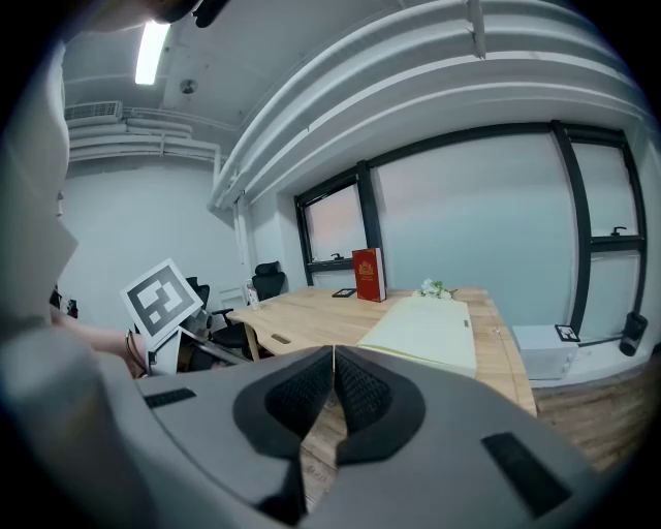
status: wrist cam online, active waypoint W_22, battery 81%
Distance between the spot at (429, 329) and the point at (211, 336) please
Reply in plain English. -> Approximately 1805mm.
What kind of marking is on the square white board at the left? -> Blocky fiducial-style marker pattern
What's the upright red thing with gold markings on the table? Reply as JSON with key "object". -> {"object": "book"}
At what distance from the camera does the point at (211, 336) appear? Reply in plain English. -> About 1257mm from the camera.
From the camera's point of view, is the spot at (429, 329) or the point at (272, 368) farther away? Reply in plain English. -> It would be the spot at (429, 329).
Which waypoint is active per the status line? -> W_22
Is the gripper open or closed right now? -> Closed, or nearly so
